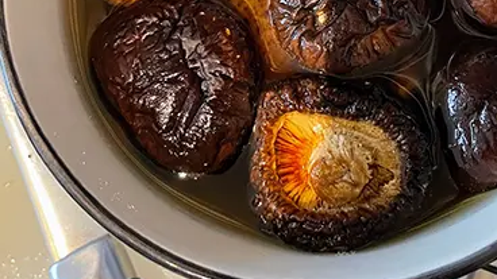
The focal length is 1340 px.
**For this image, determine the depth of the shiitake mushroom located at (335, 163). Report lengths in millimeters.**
359

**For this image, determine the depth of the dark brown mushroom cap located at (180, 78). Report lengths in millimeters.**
375

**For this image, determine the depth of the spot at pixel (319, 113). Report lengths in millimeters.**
368

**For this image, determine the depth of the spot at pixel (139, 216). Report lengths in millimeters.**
348

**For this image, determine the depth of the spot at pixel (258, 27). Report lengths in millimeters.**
397

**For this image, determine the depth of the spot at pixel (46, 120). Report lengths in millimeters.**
356

